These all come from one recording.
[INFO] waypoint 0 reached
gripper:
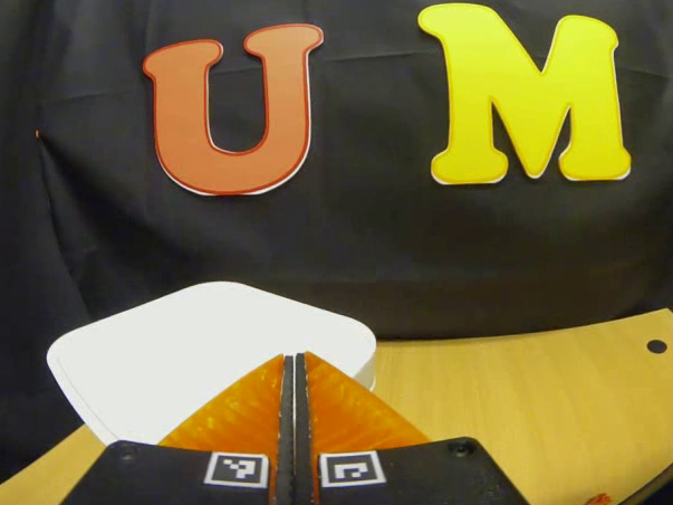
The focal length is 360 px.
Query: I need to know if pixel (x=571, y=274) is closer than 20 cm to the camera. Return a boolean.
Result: False
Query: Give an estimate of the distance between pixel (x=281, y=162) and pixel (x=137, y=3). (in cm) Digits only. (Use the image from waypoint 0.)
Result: 45.6
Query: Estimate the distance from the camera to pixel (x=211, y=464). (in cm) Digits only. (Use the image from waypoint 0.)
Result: 6.9
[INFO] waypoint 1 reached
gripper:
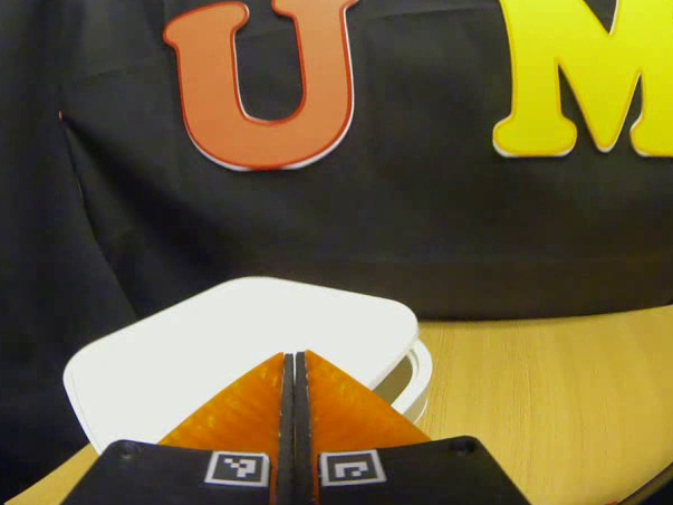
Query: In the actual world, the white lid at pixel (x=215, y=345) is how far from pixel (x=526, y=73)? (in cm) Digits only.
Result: 42.5
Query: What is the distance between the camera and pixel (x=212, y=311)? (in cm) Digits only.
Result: 25.4
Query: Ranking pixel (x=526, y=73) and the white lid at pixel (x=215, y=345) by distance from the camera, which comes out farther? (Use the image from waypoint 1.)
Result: pixel (x=526, y=73)
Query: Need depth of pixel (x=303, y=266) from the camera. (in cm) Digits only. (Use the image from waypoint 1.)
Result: 52.3
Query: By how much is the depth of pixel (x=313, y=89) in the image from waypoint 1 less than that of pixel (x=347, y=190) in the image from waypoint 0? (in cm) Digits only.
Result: 8.4
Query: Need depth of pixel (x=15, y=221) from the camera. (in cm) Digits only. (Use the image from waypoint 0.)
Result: 46.4
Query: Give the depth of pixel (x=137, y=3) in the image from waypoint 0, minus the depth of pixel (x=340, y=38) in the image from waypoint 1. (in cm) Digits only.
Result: 6.3
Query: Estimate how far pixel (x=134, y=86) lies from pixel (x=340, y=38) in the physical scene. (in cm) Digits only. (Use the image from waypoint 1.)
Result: 33.3
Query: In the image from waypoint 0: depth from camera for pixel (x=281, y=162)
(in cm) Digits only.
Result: 46.2
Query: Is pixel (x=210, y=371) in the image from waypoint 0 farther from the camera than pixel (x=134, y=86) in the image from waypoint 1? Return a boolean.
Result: False
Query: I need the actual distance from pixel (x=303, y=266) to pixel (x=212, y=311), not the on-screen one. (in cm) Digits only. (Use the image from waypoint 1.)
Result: 27.4
